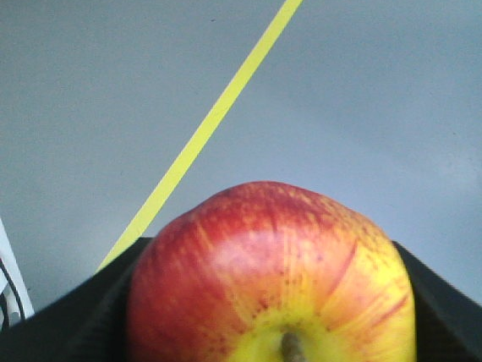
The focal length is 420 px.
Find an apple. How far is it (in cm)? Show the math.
Location: (271, 283)
Opposite edges: (131, 281), (409, 281)
Span in pixels = 409 − 131 = 278 px
True span ≈ 6.1 cm
Depth = focal length × true span / span in pixels = 420 × 6.1 / 278 = 9.2 cm
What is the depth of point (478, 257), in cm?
110.2
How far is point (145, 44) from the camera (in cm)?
162.6
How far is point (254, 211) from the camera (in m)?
0.094
